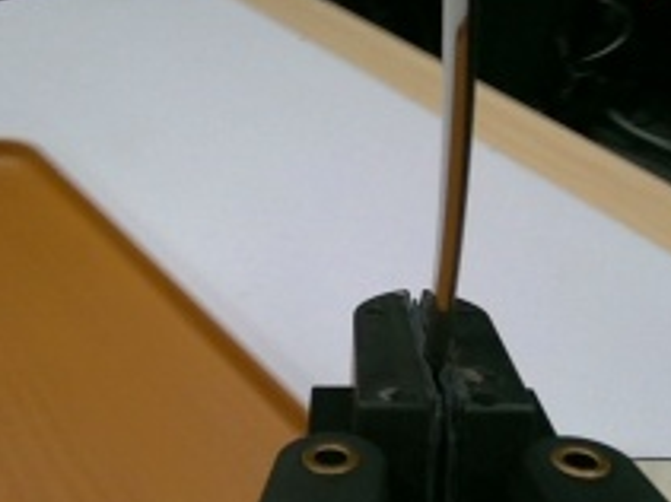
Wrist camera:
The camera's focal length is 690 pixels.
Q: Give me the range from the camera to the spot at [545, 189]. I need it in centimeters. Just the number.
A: 43.8
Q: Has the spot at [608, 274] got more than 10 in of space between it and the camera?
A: Yes.
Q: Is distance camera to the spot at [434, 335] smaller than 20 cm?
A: Yes.
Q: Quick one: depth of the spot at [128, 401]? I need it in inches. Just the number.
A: 11.9
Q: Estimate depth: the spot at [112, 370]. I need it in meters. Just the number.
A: 0.315
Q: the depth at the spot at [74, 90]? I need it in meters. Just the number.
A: 0.496
